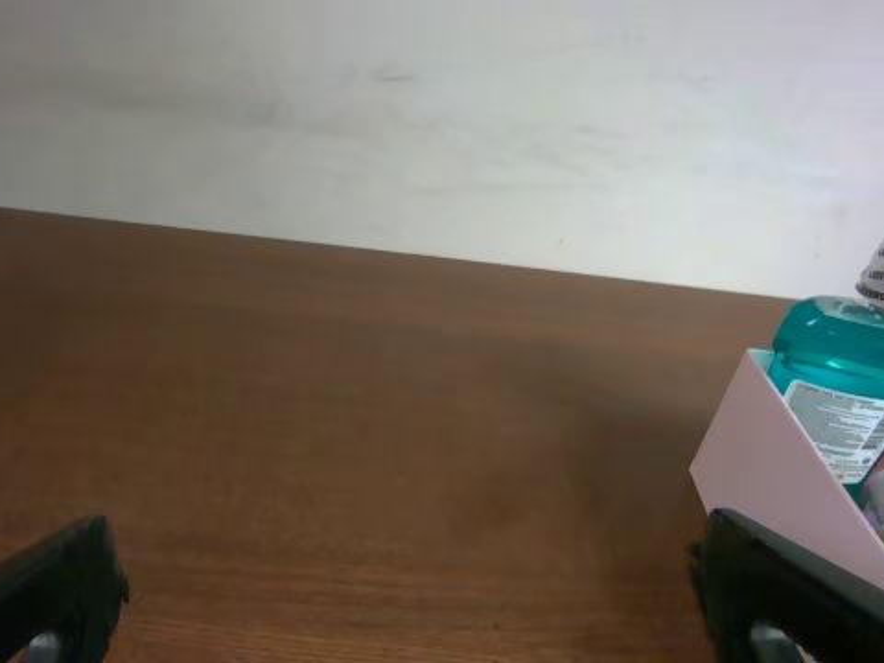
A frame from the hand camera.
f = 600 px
Q1. side-to-side offset of the teal bottle from fingertips
A: right by 8.3 in
B: left by 8.3 in
A1. A: right by 8.3 in

Q2. Looking down the gripper's axis, how far ahead of the tips is the teal bottle?
A: 6.8 in
B: 3.3 in
A2. A: 6.8 in

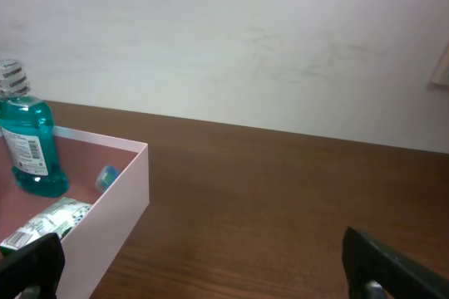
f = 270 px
Q3. side-to-side offset of the teal bottle from fingertips
A: left by 7.5 in
B: right by 7.5 in
A3. A: left by 7.5 in

Q4. Looking down the gripper's axis, how far ahead of the tips is the teal bottle?
A: 4.7 in
B: 27.1 in
C: 8.5 in
D: 15.2 in
A4. C: 8.5 in

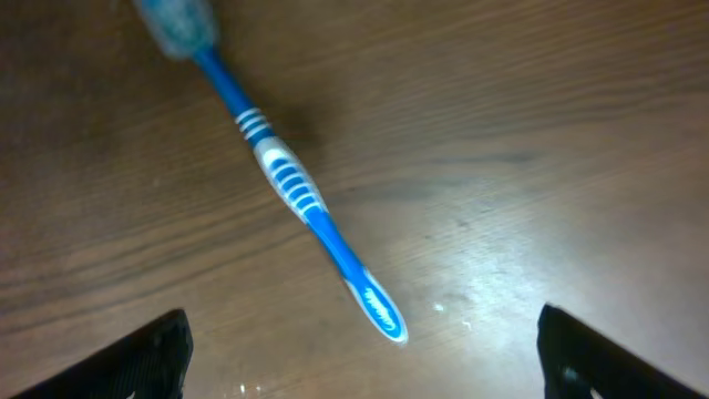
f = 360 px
Q5. side-to-side offset of the blue toothbrush from fingertips
A: right by 2.3 in
B: left by 2.3 in
A5. B: left by 2.3 in

Q6. Looking down the gripper's axis, how far ahead of the tips is the blue toothbrush?
A: 4.2 in
B: 2.5 in
A6. B: 2.5 in

